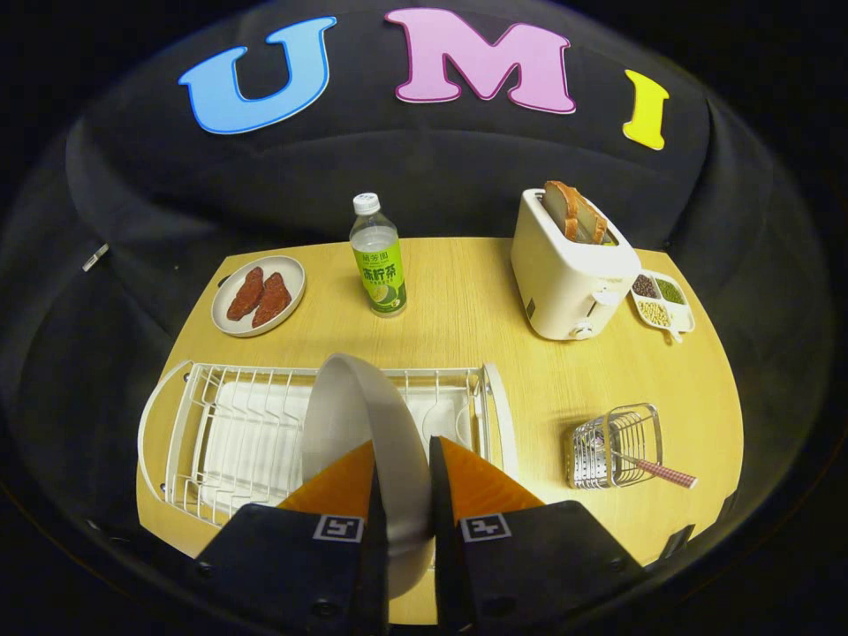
breadth of the green-labelled bottle located at (376,255):
6 cm
the white toaster located at (573,273) camera range:
29 cm
camera depth of the green-labelled bottle located at (376,255):
35 cm
